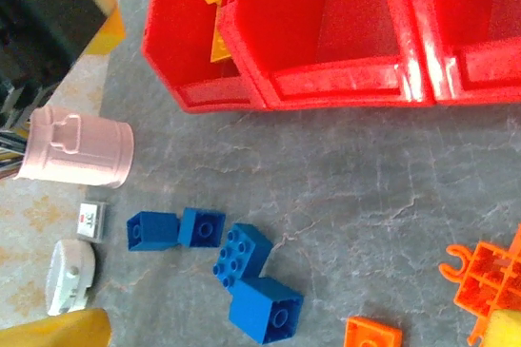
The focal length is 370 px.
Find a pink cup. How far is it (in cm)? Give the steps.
Location: (79, 148)
Endpoints: (71, 183), (87, 114)
Apparent span = √((87 - 71)² + (183 - 114)²) = 71 px
Real span ≈ 8.7 cm
Depth = focal length × real span / apparent span = 370 × 8.7 / 71 = 45.3 cm
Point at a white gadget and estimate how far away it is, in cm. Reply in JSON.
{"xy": [69, 275], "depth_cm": 47.4}
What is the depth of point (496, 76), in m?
0.158
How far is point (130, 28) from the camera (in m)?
0.540
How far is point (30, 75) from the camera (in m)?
0.171
